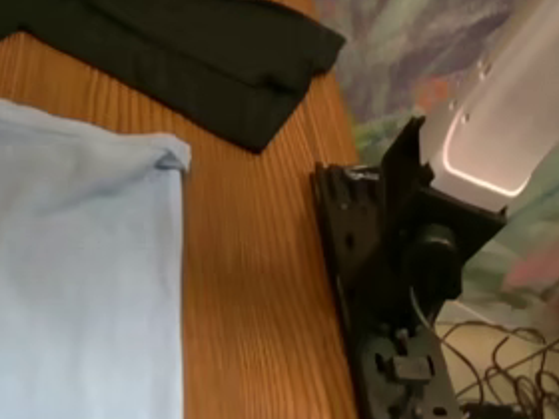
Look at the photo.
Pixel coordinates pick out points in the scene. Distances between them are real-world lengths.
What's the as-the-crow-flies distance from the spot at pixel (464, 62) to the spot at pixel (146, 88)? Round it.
62 centimeters
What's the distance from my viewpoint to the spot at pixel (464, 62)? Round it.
105 centimeters
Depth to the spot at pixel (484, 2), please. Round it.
96 centimeters
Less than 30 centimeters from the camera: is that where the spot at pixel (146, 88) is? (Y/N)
N
